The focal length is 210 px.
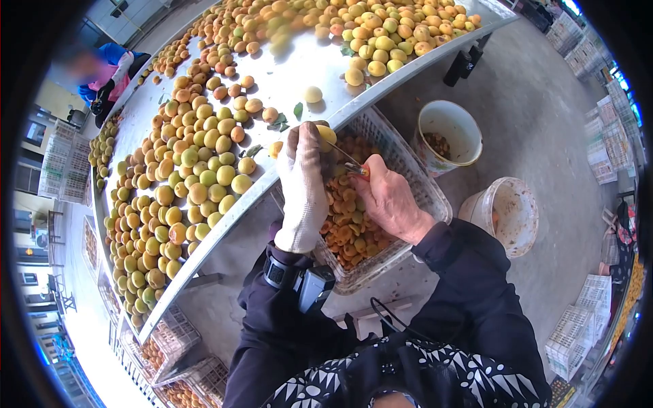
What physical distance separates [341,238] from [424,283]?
37.9 centimetres

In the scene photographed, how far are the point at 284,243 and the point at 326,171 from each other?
10.2 centimetres

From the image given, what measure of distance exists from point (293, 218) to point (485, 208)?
0.560m

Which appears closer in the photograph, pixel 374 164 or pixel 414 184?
pixel 374 164

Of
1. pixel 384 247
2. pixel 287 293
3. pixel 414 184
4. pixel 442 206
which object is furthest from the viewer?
pixel 384 247

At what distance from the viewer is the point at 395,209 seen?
0.893 feet

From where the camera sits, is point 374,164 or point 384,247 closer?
point 374,164

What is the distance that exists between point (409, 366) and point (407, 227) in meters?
0.182

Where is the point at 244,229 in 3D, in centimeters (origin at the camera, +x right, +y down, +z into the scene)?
(-34.6, 4.5, 75.4)

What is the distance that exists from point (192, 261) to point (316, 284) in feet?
0.898

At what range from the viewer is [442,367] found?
0.188m

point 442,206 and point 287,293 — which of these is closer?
point 287,293

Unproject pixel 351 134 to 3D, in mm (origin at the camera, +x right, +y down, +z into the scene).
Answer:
(61, -302, 724)

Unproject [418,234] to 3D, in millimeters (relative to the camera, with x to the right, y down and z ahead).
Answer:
(119, 23, 277)

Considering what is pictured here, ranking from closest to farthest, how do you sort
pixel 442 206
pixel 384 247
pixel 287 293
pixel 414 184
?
pixel 287 293 < pixel 442 206 < pixel 414 184 < pixel 384 247

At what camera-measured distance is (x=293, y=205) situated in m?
0.237

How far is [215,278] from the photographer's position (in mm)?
794

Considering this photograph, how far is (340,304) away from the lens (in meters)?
0.743

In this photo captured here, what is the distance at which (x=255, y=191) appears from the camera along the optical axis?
329 mm

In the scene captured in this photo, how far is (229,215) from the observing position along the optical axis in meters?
0.330

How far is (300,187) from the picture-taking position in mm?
227

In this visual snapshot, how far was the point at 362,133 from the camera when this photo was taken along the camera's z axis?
674 millimetres

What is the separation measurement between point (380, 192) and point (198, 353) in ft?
4.156
